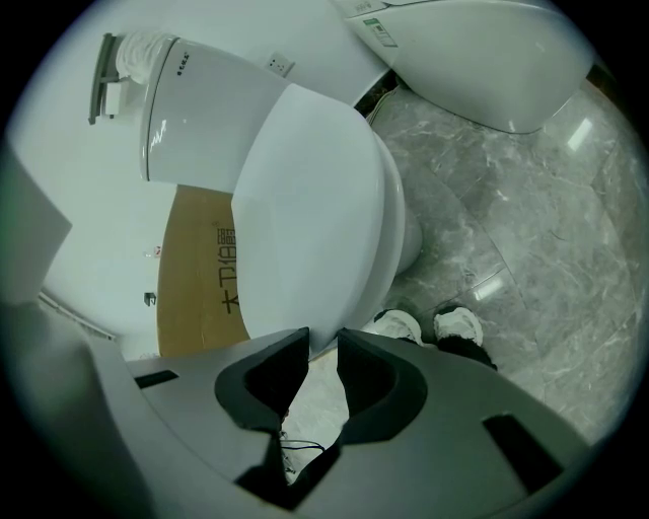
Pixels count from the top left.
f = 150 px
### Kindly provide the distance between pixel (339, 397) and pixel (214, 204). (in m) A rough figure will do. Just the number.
1.12

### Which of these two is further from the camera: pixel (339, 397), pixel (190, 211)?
pixel (339, 397)

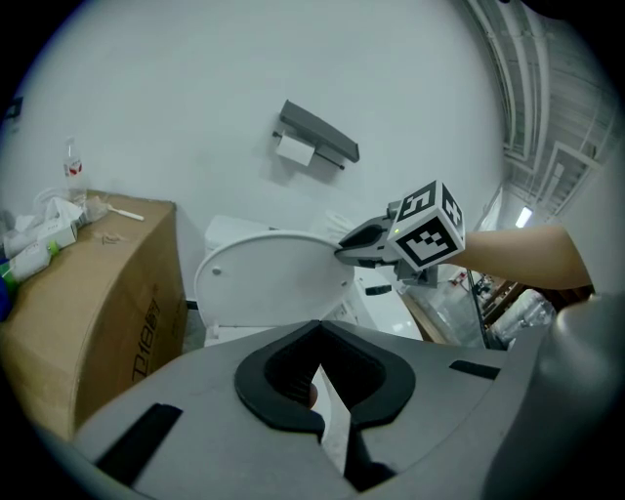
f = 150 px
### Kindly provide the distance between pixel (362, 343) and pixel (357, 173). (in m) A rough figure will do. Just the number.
0.64

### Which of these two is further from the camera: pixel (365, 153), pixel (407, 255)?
pixel (365, 153)

